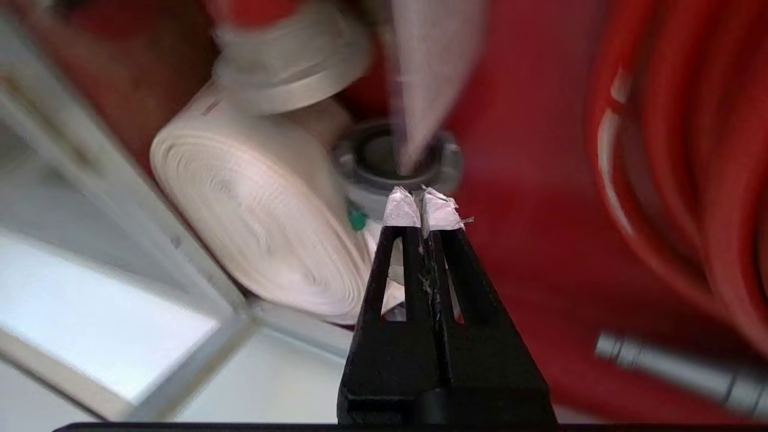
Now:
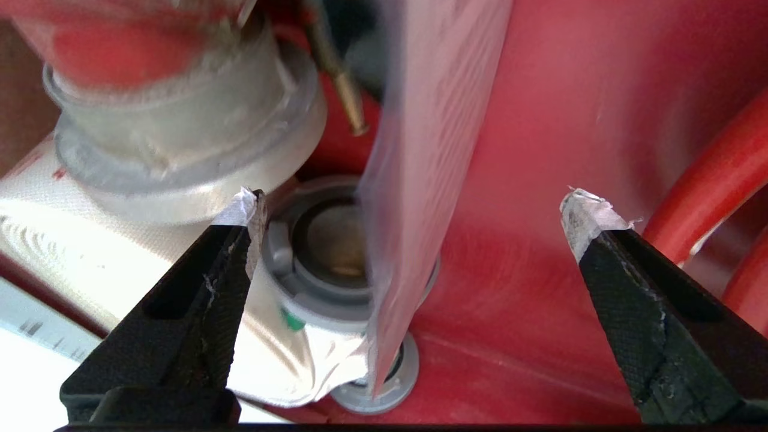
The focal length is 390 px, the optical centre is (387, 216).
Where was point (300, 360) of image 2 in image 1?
[362, 261]
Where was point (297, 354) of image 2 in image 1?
[360, 254]
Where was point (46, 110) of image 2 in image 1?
[191, 84]
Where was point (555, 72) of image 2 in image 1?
[525, 3]
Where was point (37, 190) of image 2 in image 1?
[199, 115]
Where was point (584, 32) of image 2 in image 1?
out of view
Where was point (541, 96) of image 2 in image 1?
[520, 23]
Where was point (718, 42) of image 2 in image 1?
out of view
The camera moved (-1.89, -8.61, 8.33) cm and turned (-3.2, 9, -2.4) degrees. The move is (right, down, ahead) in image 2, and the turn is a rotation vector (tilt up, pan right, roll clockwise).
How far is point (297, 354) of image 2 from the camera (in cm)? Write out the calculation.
Same point in image 1: (360, 254)
Lens distortion: small
With the camera's turn undone = (360, 254) rotated by (3.2, -9, 2.4) degrees = (296, 230)
Disparity in y = 230 - 354 = -124 px
Pixels from centre = 230 - 216 = 14 px
Depth = (focal length · move down - pixels from centre · move ahead) / disparity = (390 · (-8.61) - 14 · 8.33) / (-124) = (-3357.9 - 116.62) / (-124) = -3474.52 / (-124) = 28.0 cm
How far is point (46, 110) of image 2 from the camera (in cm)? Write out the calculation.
Same point in image 1: (191, 84)
Lens distortion: small
With the camera's turn undone = (191, 84) rotated by (3.2, -9, 2.4) degrees = (108, 34)
Disparity in y = 34 - 110 = -76 px
Pixels from centre = 34 - 216 = -182 px
Depth = (focal length · move down - pixels from centre · move ahead) / disparity = (390 · (-8.61) - (-182) · 8.33) / (-76) = (-3357.9 - (-1516.06)) / (-76) = -1841.84 / (-76) = 24.2 cm
